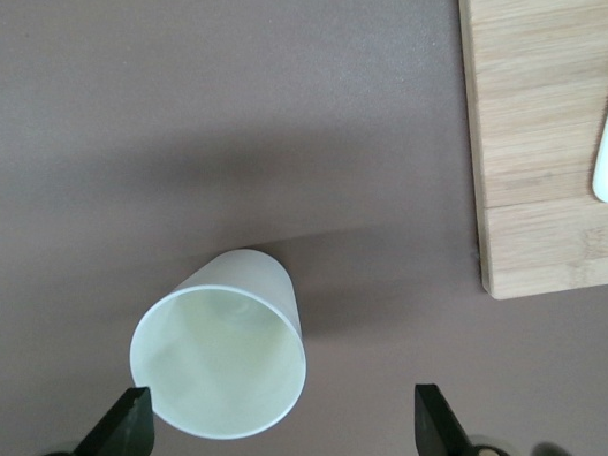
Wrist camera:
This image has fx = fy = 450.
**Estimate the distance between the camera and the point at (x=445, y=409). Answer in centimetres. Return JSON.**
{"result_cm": 12.7}

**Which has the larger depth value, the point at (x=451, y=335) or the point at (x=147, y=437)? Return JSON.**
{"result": "point at (x=451, y=335)"}

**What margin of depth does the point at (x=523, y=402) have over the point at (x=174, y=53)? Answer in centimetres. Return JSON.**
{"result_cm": 4.7}

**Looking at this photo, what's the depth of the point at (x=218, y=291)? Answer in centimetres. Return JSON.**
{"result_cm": 27.0}

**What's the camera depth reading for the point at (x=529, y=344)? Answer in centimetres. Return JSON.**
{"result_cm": 27.3}

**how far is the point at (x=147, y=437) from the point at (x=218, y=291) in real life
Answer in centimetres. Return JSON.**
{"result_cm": 12.8}

